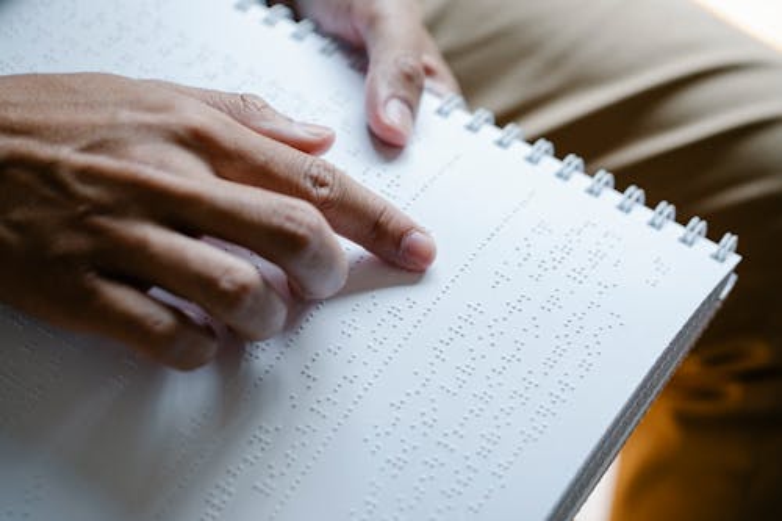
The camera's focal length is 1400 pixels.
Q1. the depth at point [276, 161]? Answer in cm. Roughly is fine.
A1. roughly 44 centimetres

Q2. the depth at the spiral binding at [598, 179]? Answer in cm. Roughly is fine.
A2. roughly 47 centimetres

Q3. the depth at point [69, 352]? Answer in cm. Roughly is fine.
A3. roughly 42 centimetres

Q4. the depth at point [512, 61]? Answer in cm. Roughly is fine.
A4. roughly 54 centimetres

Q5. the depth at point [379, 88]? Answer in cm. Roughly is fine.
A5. roughly 49 centimetres

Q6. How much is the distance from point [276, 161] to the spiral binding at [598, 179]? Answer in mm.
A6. roughly 110 millimetres

